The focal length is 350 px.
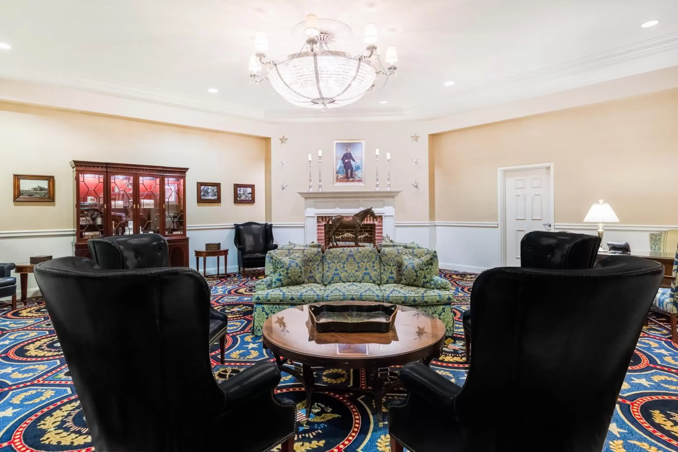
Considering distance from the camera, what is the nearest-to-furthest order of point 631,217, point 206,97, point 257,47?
point 257,47 → point 631,217 → point 206,97

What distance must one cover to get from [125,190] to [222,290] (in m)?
2.19

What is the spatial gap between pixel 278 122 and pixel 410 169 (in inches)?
112

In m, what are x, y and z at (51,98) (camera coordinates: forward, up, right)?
(5.05, 1.84, -4.15)

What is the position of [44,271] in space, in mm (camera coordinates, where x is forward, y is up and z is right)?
(1021, -134, -861)

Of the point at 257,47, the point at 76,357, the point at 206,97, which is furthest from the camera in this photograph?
the point at 206,97

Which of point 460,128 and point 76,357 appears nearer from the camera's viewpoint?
point 76,357

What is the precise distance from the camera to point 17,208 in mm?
4953

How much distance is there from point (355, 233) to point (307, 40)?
267 centimetres

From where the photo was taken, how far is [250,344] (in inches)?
125

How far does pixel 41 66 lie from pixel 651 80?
322 inches

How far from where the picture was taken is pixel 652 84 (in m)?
4.67

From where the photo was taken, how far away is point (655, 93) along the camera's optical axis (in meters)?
4.78

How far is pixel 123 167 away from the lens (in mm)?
5387

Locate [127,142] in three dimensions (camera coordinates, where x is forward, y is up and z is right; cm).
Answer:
(589, 141, -357)

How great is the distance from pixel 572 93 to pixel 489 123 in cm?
131

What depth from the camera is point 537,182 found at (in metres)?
6.07

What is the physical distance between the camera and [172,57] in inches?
176

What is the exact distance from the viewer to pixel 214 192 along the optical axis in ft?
22.3

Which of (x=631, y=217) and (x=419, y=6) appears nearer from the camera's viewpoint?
(x=419, y=6)

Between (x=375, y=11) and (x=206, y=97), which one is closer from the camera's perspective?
(x=375, y=11)

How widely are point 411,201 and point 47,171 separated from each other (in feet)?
19.9

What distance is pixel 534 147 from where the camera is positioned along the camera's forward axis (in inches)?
237
